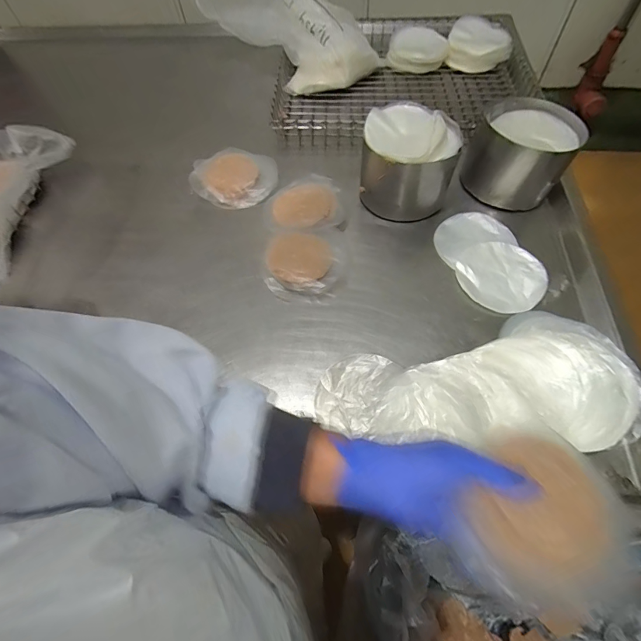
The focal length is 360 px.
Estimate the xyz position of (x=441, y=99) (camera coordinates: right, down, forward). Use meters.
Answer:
(0.259, -0.474, 0.771)

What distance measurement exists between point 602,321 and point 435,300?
22.9 cm

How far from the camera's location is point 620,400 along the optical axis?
39.1 centimetres

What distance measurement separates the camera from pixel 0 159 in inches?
24.81

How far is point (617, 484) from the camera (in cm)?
39.0

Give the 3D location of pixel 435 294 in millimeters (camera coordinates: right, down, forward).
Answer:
(167, -38, 519)

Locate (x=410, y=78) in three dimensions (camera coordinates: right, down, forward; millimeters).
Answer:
(204, -552, 819)

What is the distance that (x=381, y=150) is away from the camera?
1.661 ft

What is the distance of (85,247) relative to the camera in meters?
0.59

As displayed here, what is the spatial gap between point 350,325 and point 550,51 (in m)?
2.16

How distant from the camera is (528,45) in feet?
5.82

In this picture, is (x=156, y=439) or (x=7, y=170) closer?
(x=156, y=439)

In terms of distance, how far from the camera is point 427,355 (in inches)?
18.42

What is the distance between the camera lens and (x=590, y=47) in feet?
5.70

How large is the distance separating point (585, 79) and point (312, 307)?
7.287 ft

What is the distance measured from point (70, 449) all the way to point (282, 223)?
0.45 metres

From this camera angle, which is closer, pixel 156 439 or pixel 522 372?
pixel 156 439

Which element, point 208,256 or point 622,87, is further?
point 622,87

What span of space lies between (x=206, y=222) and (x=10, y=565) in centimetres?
55.0

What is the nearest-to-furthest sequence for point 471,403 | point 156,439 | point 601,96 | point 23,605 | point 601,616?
point 23,605
point 156,439
point 471,403
point 601,616
point 601,96

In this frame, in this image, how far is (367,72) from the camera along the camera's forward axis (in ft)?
2.58

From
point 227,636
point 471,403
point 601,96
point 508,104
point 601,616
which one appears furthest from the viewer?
point 601,96

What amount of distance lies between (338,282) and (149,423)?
334 millimetres
